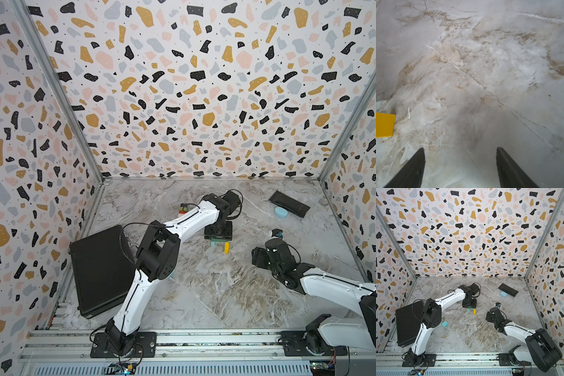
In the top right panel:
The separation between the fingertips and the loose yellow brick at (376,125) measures 4.9 inches.
